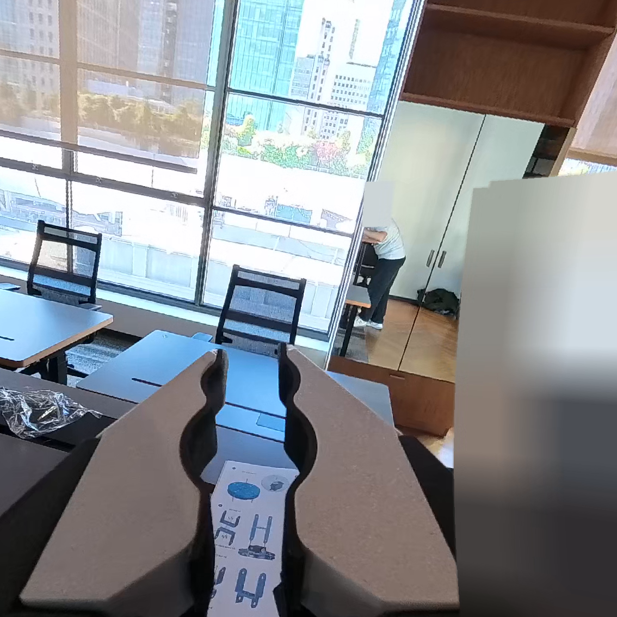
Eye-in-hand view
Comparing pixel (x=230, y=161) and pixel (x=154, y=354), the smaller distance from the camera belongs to pixel (x=154, y=354).
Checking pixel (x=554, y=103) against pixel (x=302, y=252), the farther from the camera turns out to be pixel (x=302, y=252).
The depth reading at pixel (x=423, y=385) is 3.12 meters.
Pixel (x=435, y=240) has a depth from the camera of 2.93 meters.
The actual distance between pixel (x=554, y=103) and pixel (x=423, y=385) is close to 1.80 meters.
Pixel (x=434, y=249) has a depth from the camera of 2.94 meters.
